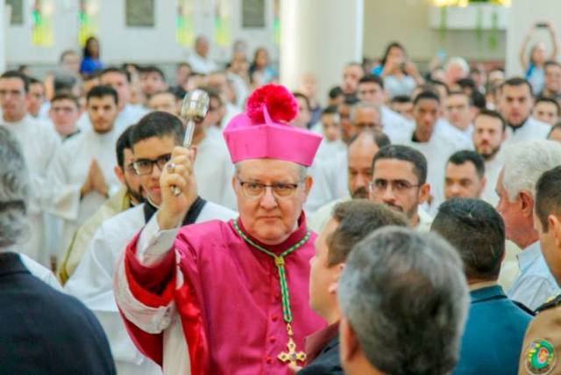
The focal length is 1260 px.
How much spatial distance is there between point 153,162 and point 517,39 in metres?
11.1

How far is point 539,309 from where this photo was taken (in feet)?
11.4

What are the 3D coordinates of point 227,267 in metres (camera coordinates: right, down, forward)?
(-0.18, 0.27, 4.25)

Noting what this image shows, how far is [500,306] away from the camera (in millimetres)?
3711

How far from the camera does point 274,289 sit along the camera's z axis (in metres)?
4.29

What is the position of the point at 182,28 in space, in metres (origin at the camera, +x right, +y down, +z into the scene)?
(-2.03, -3.30, 26.19)

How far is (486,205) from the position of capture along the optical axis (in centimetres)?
398

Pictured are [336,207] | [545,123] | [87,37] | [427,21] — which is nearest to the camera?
[336,207]

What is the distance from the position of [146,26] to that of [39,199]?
16547 millimetres

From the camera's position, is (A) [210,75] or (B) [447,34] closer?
(A) [210,75]

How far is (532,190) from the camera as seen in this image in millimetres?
4879

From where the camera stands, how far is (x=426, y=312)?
241cm

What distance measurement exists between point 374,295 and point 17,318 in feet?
3.15

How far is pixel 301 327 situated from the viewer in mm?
4262

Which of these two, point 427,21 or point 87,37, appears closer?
point 87,37

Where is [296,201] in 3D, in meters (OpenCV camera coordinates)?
(0.06, 0.05, 4.29)

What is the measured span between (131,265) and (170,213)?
225 mm

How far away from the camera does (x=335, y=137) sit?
12.0 m

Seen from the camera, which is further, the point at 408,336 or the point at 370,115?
the point at 370,115

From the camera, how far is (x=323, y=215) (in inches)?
258

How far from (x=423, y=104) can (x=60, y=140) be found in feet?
10.3

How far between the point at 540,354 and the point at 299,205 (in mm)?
1217

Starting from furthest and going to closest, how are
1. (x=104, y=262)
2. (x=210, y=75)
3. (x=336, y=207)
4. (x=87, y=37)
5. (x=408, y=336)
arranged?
1. (x=87, y=37)
2. (x=210, y=75)
3. (x=104, y=262)
4. (x=336, y=207)
5. (x=408, y=336)
